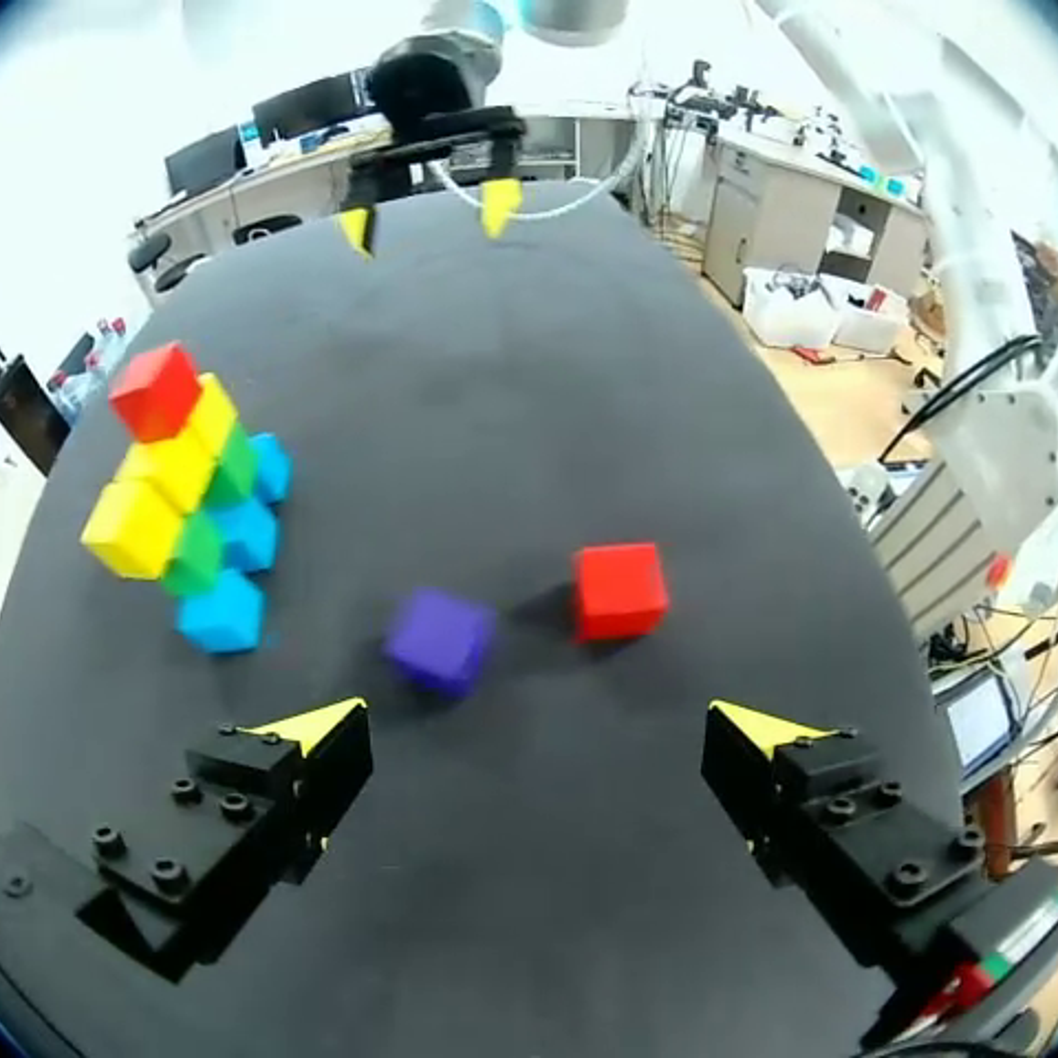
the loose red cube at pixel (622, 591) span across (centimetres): 3.6
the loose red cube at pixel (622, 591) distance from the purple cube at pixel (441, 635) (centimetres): 7.0
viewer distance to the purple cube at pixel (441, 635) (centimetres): 16.6
